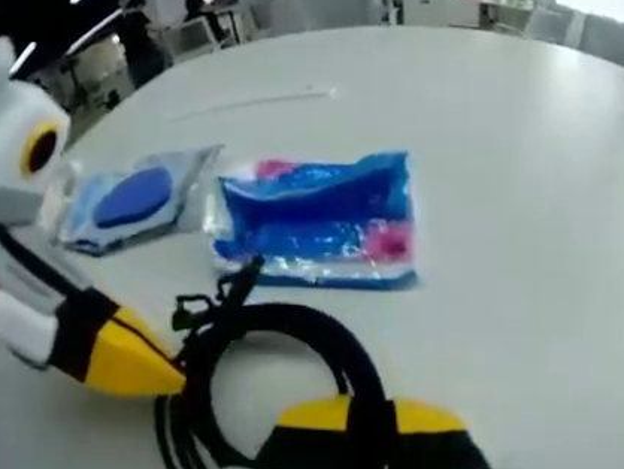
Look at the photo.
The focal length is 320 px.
I'd like to know the distance between the spot at pixel x=575, y=242 and the counter @ x=594, y=197. Measure in inches. Return JSON.
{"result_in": 2.7}
What's nearer the camera in this picture, the counter @ x=594, y=197 or the spot at pixel x=156, y=466? Return JSON.
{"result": "spot at pixel x=156, y=466"}
When you look at this picture and think about how far things are from the camera, which would you say is nearer, the spot at pixel x=473, y=38 or the spot at pixel x=541, y=202? Return JSON.
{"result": "spot at pixel x=541, y=202"}
How far is the spot at pixel x=344, y=141 from the spot at pixel x=156, y=466 (inches)? Return JSON.
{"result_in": 11.5}
From this vantage point, how far off is the spot at pixel x=335, y=26 (inches)? Return JSON.
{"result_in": 41.7}
Under 2 in from the camera, the spot at pixel x=575, y=242? Return JSON.
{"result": false}
Tell me the distance between the spot at pixel x=541, y=202 and the spot at pixel x=156, y=320. Measure in inches. Return JSON.
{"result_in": 11.4}
How far does the spot at pixel x=156, y=320 lie from the point of view of this shot (inches)? Return JSON.
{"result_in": 7.4}
